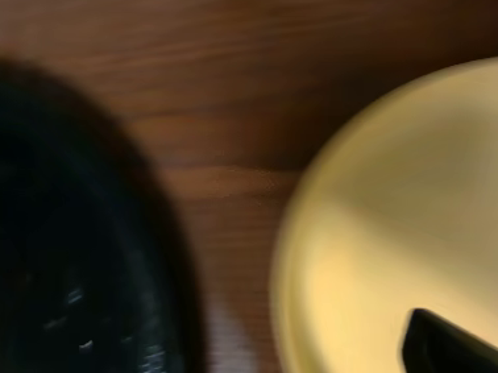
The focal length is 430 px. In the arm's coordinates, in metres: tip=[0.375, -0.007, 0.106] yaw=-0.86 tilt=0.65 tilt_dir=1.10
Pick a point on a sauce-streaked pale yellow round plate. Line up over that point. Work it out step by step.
Sauce-streaked pale yellow round plate: pixel (451, 215)
Going straight down, the gripper lands at: (259, 302)
Gap right in the picture ≈ 0.084 m
Gap up in the picture ≈ 0.040 m
Picture right, in the arm's axes = (cos(yaw), sin(yaw)) = (cos(-0.86), sin(-0.86)) = (0.652, -0.758)
Picture up, in the arm's axes = (-sin(yaw), cos(yaw)) = (0.758, 0.652)
Move = gap right × picture right + gap up × picture up = 0.084 × (0.652, -0.758) + 0.040 × (0.758, 0.652) = (0.085, -0.038) m
Goal = tip + move = (0.375, -0.007) + (0.085, -0.038) = (0.460, -0.045) m
Distance to move = √(0.085² + (-0.038)²) = 0.093 m
Lined up before moving (within 0.02 m)? 0.093 ≥ 0.02, so no
